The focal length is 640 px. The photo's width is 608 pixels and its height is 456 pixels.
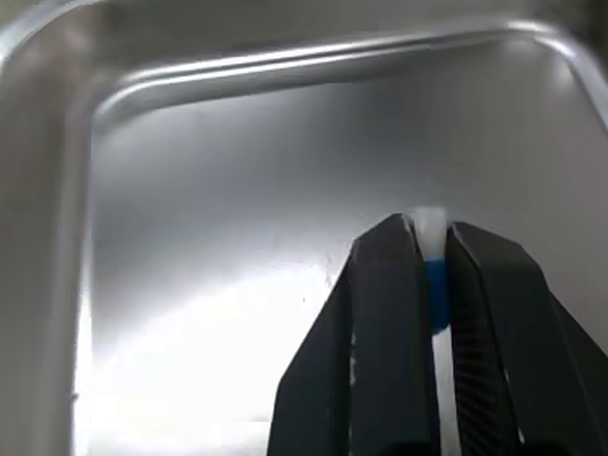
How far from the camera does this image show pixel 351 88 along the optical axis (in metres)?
0.221

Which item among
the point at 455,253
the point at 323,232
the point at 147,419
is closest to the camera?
the point at 455,253

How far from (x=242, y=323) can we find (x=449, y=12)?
128mm

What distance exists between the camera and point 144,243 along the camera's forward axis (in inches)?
7.45

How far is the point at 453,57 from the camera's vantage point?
22.2 centimetres

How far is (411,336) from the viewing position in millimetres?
67

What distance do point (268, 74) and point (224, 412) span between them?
0.383 ft

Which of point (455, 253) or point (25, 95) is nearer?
point (455, 253)

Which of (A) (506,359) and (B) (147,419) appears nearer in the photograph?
(A) (506,359)

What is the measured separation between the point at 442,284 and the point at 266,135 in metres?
0.131

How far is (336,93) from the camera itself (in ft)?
0.723

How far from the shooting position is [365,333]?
0.068 m

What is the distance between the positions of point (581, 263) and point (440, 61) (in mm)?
89

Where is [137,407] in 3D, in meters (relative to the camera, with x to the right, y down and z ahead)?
(-0.040, 0.044, 0.163)

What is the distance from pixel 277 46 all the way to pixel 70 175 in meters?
0.079

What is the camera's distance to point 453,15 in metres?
0.216

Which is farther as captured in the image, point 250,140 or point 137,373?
point 250,140

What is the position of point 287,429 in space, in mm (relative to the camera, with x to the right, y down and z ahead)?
(-1, 20, 64)

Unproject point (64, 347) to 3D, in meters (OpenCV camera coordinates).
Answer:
(-0.061, 0.030, 0.172)

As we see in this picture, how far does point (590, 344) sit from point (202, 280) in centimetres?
12.9

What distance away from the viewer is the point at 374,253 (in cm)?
8.3

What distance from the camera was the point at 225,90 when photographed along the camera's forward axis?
0.221 meters

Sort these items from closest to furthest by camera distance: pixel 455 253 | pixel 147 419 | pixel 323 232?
1. pixel 455 253
2. pixel 147 419
3. pixel 323 232
